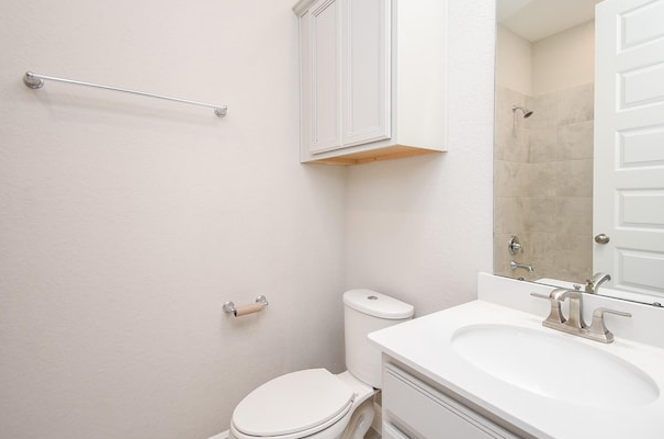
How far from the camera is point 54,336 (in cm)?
112

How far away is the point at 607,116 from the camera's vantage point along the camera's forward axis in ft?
2.88

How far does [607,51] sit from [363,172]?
1.06m

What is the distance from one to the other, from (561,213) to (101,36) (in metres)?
1.75

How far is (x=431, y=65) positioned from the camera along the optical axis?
1.19 metres

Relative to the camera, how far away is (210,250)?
1418 mm

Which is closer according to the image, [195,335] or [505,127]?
[505,127]

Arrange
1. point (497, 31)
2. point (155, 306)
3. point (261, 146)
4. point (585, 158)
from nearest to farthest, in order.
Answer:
point (585, 158) → point (497, 31) → point (155, 306) → point (261, 146)

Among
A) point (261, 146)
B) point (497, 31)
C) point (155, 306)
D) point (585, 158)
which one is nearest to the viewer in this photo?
point (585, 158)

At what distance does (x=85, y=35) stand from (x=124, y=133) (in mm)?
357

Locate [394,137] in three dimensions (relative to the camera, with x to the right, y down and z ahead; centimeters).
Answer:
(23, -30, 111)

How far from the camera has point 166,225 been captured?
1312 millimetres

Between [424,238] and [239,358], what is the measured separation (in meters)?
1.06

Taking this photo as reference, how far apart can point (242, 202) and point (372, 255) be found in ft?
2.40

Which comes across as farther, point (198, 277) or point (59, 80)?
point (198, 277)

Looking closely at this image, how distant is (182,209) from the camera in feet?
4.40

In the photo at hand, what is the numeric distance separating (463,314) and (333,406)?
1.95 ft

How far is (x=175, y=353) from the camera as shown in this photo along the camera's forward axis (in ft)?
4.44

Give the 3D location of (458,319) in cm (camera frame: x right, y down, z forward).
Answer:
(41, 32, 99)

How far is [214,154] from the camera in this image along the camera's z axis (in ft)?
4.61

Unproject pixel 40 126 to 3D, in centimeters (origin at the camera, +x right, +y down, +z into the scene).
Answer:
(-101, -32, 108)

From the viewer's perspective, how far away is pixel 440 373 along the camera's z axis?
2.24 feet

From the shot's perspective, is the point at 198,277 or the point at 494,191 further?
the point at 198,277
